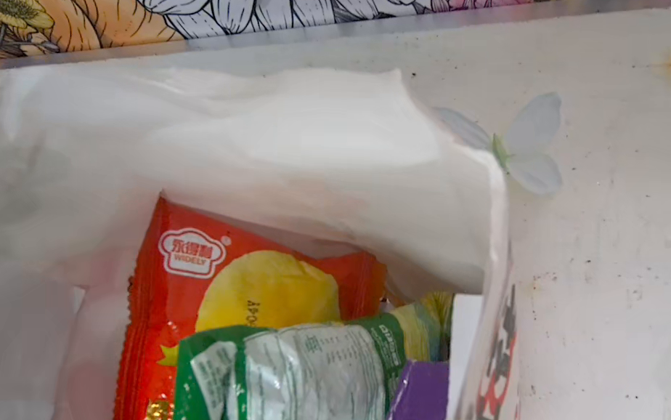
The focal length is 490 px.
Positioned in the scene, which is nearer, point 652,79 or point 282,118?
point 282,118

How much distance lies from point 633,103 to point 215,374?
1.202ft

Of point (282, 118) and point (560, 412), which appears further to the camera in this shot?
point (560, 412)

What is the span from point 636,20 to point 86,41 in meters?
0.517

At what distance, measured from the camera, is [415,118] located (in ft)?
0.414

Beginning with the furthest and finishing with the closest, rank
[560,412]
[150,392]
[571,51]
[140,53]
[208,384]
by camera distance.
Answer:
[140,53], [571,51], [560,412], [150,392], [208,384]

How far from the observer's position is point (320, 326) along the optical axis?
15.8cm

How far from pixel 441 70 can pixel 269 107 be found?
0.311m

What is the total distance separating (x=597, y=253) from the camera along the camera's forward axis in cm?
32.6

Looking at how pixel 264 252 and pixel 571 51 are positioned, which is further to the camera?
pixel 571 51

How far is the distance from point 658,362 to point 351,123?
28.2cm

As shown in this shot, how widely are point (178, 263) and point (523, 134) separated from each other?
11.43 inches

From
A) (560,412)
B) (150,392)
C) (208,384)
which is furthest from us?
(560,412)

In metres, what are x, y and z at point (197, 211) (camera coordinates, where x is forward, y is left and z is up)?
(0.193, 0.048, -0.003)

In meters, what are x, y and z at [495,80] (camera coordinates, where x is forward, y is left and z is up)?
(0.406, -0.133, 0.097)

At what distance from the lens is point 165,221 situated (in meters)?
0.185

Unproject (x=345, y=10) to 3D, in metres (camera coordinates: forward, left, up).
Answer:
(0.490, -0.015, 0.165)

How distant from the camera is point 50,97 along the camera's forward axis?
5.75 inches

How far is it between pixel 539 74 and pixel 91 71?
13.56 inches

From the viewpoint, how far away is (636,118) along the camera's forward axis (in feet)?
1.167

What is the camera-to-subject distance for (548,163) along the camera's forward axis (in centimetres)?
36.4

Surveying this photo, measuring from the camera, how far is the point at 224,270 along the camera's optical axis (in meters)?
0.189

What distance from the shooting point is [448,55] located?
0.429m
